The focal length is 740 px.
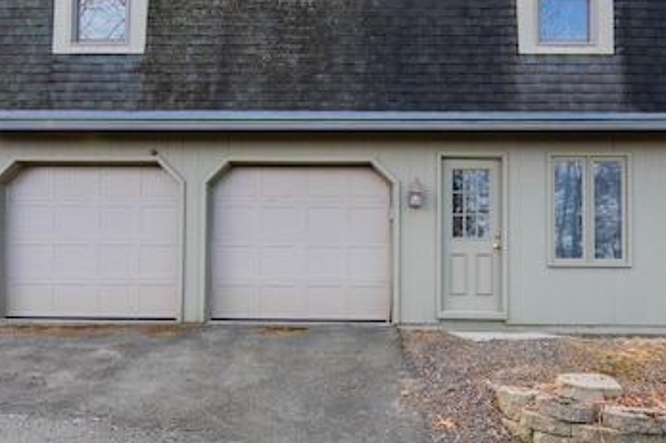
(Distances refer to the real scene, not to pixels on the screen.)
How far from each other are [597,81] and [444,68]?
1.70 meters

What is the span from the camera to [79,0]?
28.1 ft

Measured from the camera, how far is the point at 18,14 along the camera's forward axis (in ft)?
27.9

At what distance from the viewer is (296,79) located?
26.9 feet

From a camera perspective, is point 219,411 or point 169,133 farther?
point 169,133

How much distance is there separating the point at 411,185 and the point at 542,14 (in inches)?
98.3

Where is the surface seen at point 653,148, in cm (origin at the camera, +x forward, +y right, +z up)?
(822, 358, 82)

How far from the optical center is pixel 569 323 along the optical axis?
27.4ft

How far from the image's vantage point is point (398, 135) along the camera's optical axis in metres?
8.30

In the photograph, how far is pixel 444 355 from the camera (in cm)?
703

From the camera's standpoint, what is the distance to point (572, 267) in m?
8.32

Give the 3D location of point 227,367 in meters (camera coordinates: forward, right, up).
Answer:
(6.72, -0.93, -1.27)

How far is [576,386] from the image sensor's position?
4911 millimetres

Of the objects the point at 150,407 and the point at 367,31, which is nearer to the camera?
the point at 150,407

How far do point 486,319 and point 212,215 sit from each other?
3329mm

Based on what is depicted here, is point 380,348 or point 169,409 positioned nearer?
point 169,409

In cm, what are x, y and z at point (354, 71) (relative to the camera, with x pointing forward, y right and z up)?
(819, 24, 168)

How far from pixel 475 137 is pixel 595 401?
4012mm

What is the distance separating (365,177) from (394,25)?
1783 millimetres

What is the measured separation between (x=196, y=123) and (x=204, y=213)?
3.57 ft

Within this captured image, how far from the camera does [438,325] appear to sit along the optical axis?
333 inches
